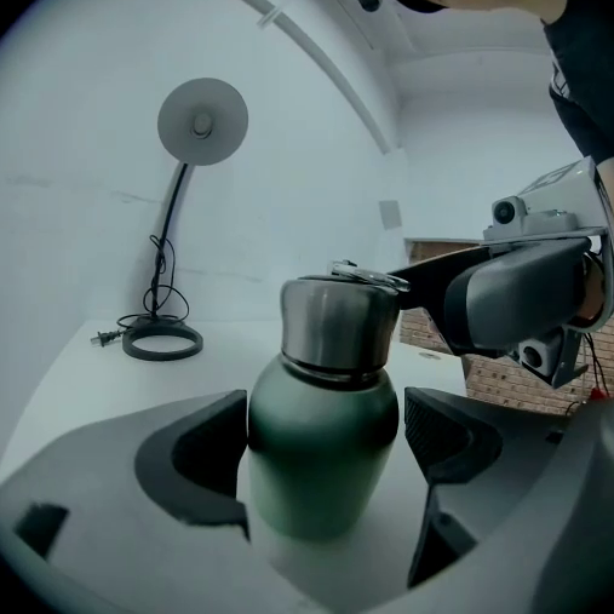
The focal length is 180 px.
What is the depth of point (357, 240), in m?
1.092
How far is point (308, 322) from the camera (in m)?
0.080
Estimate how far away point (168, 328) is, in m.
0.305
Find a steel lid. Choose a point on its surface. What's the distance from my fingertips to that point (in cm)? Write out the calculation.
Where the fingertips would meet: at (342, 385), depth ~ 11.0 cm
Steel lid: at (336, 317), depth ~ 7.7 cm
Ahead = object depth - fingertip depth = 7.7 - 11.0 = -3.3 cm
Right of the fingertips ~ -0.5 cm
Down from the fingertips ~ -4.7 cm
Straight-line distance = sqrt(ahead**2 + right**2 + down**2) = sqrt((-3.3)**2 + (-0.5)**2 + (-4.7)**2) = 5.8 cm
